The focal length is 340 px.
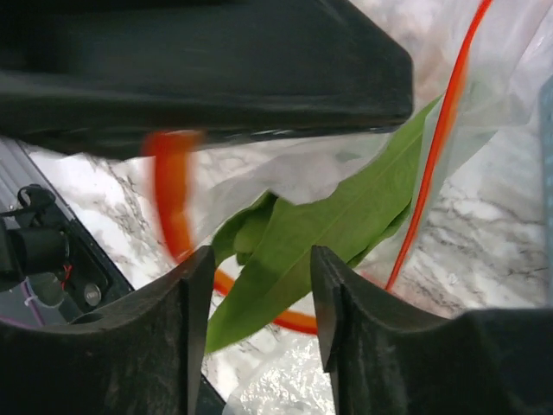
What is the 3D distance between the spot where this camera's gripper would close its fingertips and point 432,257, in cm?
20.4

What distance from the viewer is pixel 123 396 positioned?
6.4cm

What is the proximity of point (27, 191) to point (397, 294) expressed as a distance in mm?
506

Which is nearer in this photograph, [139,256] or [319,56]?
[319,56]

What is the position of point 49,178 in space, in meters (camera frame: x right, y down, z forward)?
(-0.325, -0.043, 0.479)

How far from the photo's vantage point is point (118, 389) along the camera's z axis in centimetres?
6.1

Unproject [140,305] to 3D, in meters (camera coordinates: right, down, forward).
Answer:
(-0.033, 0.023, 0.082)

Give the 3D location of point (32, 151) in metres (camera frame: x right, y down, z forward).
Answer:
(-0.360, -0.084, 0.493)

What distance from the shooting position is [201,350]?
124 millimetres

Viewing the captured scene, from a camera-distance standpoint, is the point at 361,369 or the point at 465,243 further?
the point at 465,243

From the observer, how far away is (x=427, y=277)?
297mm

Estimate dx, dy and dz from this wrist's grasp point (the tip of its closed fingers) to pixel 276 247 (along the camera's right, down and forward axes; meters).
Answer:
(0.006, 0.000, 0.016)

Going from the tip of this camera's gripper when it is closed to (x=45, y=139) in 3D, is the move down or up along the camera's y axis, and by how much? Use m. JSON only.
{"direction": "up", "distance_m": 0.036}

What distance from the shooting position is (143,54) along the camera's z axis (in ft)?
0.209

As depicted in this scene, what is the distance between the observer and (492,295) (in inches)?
10.97

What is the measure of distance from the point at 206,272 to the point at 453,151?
24.0cm

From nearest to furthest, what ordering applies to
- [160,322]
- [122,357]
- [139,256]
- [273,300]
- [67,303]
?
1. [122,357]
2. [160,322]
3. [273,300]
4. [139,256]
5. [67,303]

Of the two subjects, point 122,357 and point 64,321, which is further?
point 64,321

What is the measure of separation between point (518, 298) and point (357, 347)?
269 mm

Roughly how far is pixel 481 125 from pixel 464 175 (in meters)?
0.042

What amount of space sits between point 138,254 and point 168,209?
14.54 inches

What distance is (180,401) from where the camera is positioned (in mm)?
95

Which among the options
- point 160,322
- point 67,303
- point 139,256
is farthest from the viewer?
point 67,303

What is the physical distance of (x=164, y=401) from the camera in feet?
0.269

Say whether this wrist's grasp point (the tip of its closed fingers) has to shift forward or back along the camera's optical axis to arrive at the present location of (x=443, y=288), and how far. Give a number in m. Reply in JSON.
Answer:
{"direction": "forward", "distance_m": 0.143}

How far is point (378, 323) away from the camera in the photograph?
2.50 inches
